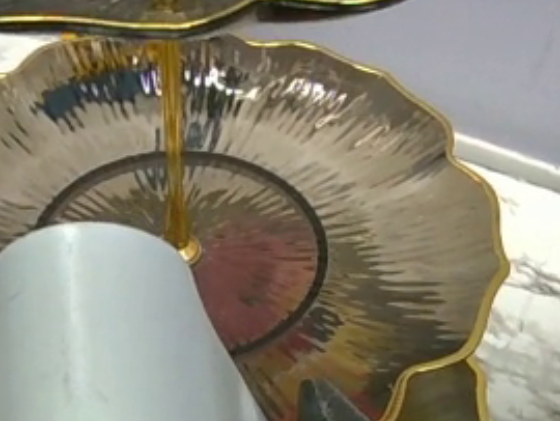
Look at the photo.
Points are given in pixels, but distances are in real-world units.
<question>What is the distance between point (88, 386) and point (233, 61), measured point to point? Use a full sentence.</question>
<answer>Taking depth into account, point (88, 386) and point (233, 61) are 23.7 centimeters apart.</answer>
<question>Next, the distance between point (469, 316) and point (455, 322). Use a full sentence.</question>
<answer>Point (469, 316) and point (455, 322) are 0.4 centimeters apart.</answer>
<question>How far off is point (334, 411) from point (544, 289)? Use a full sentence.</question>
<answer>The vector from point (544, 289) to point (334, 411) has a length of 35.2 centimeters.</answer>
<question>From this vantage point, how far off is point (88, 386)? Use a full sentence.</question>
<answer>The camera is separated from point (88, 386) by 9.2 centimeters.</answer>
<question>Which one is more distant from the lens: point (334, 411) or point (324, 67)? Use a full sentence.</question>
<answer>Of point (334, 411) and point (324, 67), the camera is farther from point (324, 67).</answer>
